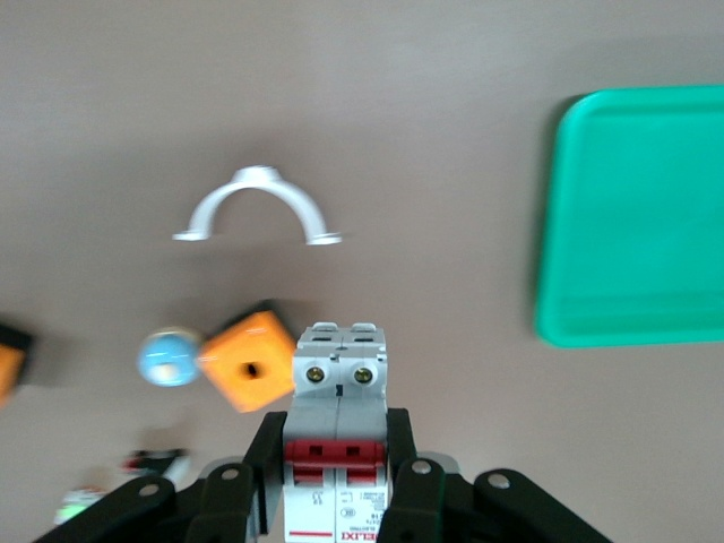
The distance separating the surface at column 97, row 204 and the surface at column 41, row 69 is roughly 0.123m.
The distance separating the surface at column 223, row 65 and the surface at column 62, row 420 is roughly 0.453m.
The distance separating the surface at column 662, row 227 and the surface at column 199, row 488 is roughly 0.508m.
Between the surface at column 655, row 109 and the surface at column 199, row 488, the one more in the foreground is the surface at column 199, row 488.
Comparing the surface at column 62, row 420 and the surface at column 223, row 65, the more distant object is the surface at column 62, row 420.
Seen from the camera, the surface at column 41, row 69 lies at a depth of 0.384m.
